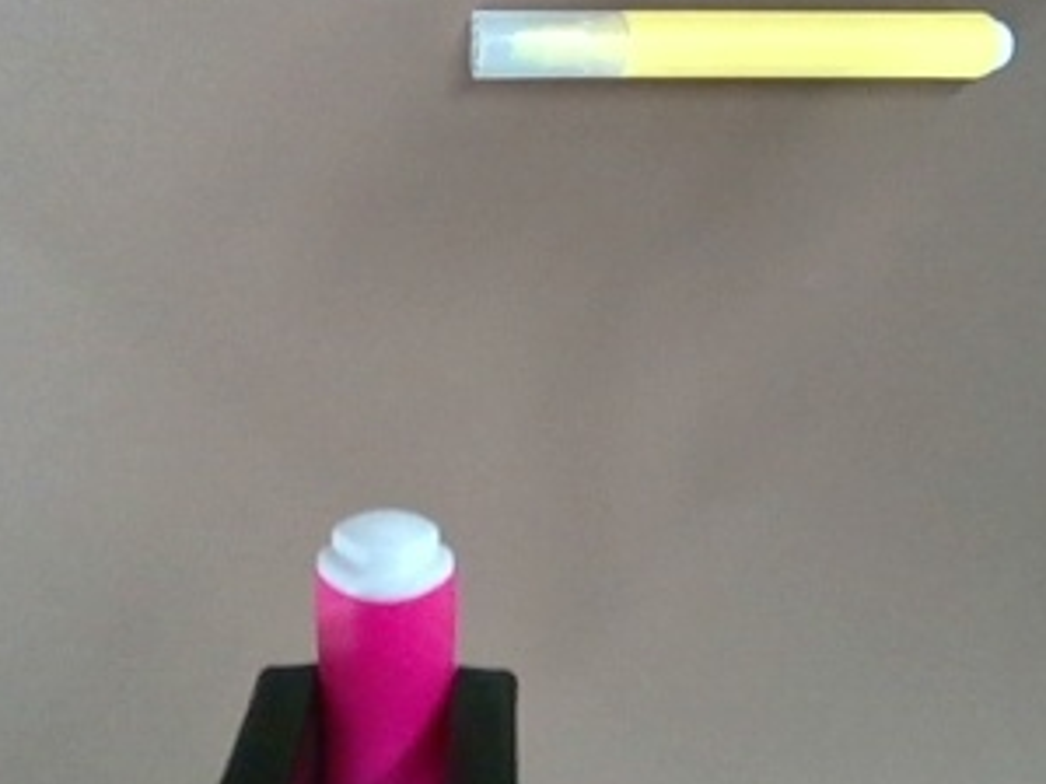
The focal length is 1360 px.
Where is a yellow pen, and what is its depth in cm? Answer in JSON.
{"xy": [736, 47], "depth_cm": 31.8}
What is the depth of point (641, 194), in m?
0.332
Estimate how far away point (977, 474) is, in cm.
37.0
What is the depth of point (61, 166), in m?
0.304
